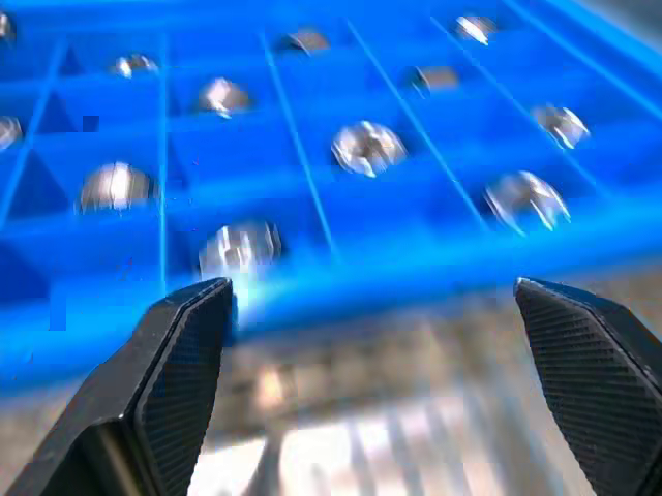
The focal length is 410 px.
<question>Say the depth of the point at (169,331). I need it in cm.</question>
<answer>7 cm</answer>
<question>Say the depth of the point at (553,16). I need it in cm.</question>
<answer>21 cm</answer>
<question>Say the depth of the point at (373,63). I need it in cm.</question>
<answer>20 cm</answer>
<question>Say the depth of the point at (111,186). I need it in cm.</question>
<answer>15 cm</answer>
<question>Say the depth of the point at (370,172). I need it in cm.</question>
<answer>16 cm</answer>
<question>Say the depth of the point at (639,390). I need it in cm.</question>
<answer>6 cm</answer>
